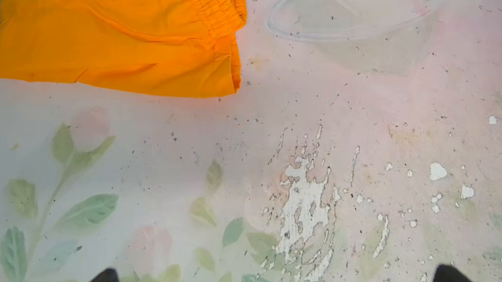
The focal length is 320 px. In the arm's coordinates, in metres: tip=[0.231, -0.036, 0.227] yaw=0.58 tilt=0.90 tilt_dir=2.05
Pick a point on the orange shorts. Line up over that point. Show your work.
Orange shorts: pixel (122, 10)
Where the gripper would land: (244, 260)
Error right in the image ≈ -0.136 m
Error up in the image ≈ 0.224 m
Image right, in the arm's axes = (cos(yaw), sin(yaw)) = (cos(0.58), sin(0.58)) = (0.836, 0.548)
Image up, in the arm's axes = (-sin(yaw), cos(yaw)) = (-0.548, 0.836)
Move = error right × image right + error up × image up = -0.136 × (0.836, 0.548) + 0.224 × (-0.548, 0.836) = (-0.236, 0.113) m
Goal = tip + move = (0.231, -0.036) + (-0.236, 0.113) = (-0.005, 0.077) m
Distance to move = √((-0.236)² + 0.113²) = 0.262 m
Lined up before moving (within 0.02 m)? 0.262 ≥ 0.02, so no
